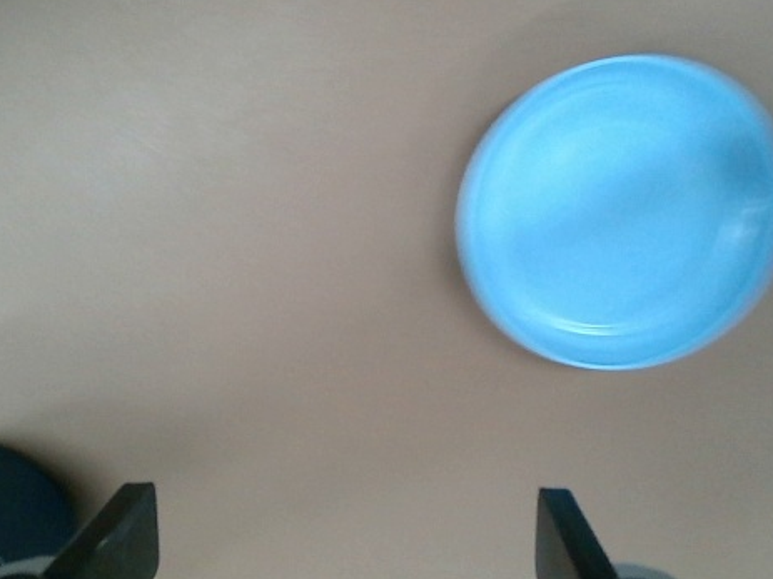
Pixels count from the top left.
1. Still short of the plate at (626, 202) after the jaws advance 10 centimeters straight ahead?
Yes.
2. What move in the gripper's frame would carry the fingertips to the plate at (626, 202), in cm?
right by 16.2, then up by 7.0, then forward by 25.9
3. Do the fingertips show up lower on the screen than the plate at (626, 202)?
Yes.
